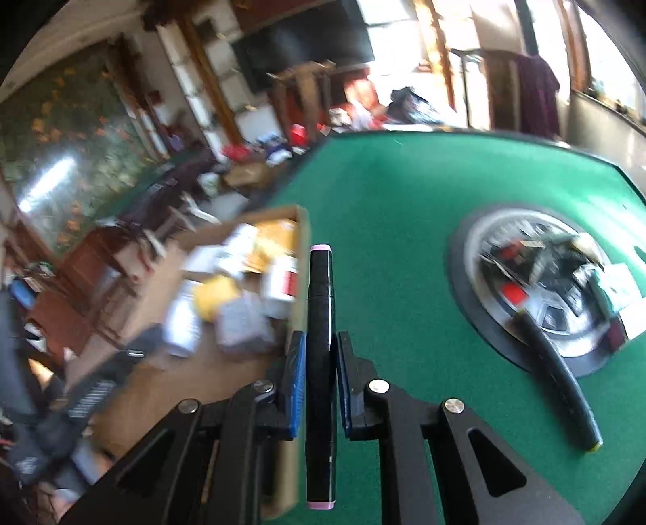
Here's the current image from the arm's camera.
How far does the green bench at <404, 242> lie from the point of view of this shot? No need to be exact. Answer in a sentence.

That's 26 centimeters.

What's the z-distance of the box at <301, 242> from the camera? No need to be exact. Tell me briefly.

Estimated at 26 centimeters.

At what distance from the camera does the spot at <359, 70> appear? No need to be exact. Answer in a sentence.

I'd say 156 centimeters.

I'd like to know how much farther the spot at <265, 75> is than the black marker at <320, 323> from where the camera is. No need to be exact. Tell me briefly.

Just about 162 centimeters.

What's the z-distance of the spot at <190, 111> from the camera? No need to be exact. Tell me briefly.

Roughly 226 centimeters from the viewpoint.

